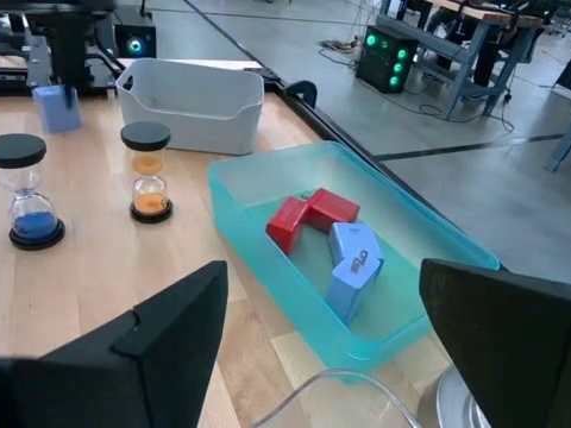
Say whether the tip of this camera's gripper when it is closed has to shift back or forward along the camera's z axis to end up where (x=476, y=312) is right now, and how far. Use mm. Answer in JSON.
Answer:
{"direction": "back", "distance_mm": 30}

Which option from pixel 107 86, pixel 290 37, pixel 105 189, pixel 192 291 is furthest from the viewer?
pixel 290 37

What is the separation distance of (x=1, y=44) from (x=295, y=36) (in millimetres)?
2948

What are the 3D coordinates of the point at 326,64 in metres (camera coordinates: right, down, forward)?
(0.415, -1.505, 3.879)

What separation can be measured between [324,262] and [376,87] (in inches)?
135.52

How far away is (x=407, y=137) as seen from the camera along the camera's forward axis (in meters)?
2.790

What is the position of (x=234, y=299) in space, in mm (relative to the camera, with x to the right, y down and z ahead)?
(-46, 78, 358)

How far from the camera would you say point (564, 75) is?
4515mm

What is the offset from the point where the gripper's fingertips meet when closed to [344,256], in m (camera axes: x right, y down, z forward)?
(0.047, 0.024, 0.278)

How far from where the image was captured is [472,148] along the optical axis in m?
2.808

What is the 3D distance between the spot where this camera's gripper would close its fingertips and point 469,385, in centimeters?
4.2

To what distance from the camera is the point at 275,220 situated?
15.03 inches

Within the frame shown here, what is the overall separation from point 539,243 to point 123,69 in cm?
210.5

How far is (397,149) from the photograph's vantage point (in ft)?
8.550

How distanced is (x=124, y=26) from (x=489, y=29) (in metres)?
2.598

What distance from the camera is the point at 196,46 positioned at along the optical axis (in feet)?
12.175

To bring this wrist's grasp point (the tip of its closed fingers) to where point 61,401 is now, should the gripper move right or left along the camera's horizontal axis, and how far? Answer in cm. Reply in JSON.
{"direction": "left", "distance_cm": 3.7}

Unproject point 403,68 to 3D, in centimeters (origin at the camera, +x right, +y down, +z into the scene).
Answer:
(105.5, -129.8, 340.8)

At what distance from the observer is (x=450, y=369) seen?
29.7 cm

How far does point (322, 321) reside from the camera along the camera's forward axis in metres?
0.295

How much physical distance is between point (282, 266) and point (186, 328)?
0.250m

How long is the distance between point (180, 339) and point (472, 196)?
2461mm

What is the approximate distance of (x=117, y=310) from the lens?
0.329 metres

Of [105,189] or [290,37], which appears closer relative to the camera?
[105,189]

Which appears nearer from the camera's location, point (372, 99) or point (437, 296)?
point (437, 296)

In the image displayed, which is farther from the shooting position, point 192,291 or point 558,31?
point 558,31

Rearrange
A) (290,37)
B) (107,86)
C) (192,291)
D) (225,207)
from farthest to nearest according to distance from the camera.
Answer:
(290,37), (107,86), (225,207), (192,291)
